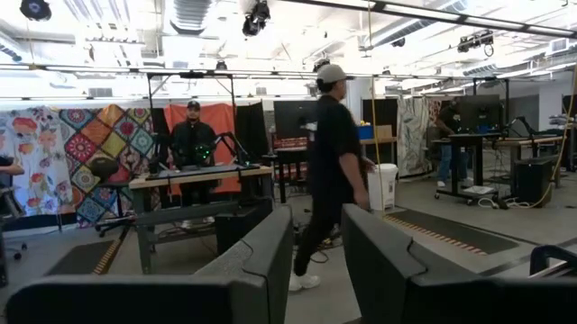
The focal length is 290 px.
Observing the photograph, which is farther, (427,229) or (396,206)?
(396,206)

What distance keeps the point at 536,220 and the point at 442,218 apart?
3.049ft

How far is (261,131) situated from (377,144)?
158.9 cm

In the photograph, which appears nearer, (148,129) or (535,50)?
(148,129)

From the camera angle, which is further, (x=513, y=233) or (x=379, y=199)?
(x=379, y=199)

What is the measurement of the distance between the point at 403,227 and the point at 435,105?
3.04 metres

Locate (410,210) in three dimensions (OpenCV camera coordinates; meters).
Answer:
(1.610, 0.613, 3.919)

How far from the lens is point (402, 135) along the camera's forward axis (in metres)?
5.31

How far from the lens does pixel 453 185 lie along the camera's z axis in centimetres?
434.8

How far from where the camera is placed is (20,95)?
14.184 ft

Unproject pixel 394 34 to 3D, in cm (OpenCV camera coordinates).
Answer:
(170.6, -215.0, 478.9)

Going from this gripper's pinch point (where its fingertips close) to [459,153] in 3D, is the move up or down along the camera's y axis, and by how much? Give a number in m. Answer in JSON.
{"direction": "up", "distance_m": 0.187}

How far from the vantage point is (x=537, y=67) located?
5221 mm

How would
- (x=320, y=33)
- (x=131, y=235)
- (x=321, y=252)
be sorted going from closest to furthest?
(x=321, y=252), (x=131, y=235), (x=320, y=33)

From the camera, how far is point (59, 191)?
419.3 centimetres

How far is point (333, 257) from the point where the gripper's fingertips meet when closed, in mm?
2672

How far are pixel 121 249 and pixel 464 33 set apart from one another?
6.63 metres

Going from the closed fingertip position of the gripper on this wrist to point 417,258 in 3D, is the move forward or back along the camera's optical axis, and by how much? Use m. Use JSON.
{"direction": "back", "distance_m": 0.045}

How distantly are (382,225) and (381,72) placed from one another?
6.10 meters

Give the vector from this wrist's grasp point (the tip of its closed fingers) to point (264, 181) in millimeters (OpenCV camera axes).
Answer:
(-272, 147, 2793)

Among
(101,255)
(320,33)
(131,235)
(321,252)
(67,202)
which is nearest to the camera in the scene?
(321,252)

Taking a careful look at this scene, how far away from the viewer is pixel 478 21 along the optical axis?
4.08m

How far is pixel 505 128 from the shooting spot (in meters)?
4.25

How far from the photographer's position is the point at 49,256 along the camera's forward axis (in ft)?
10.52

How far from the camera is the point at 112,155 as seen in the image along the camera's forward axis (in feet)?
14.48

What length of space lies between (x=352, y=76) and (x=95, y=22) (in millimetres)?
4093

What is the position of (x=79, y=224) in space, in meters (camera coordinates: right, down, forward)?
(-3.130, 0.889, 4.280)
